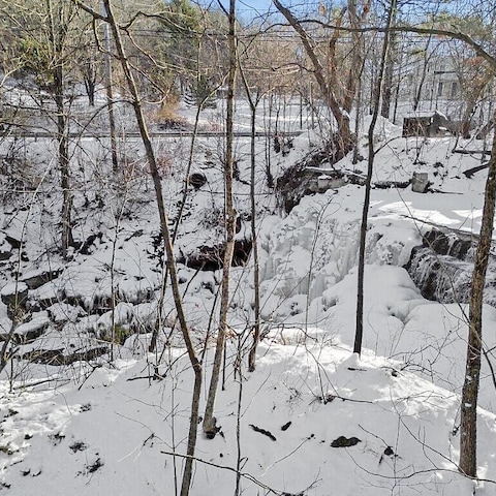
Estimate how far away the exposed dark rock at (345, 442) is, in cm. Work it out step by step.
Edges: (331, 442), (360, 441)
Real span ≈ 20.9 cm
Apparent span = √((360 − 331)² + (442 − 441)²) = 29 px
Focal length ≈ 430 px
Depth = focal length × real span / apparent span = 430 × 20.9 / 29 = 309.9 cm
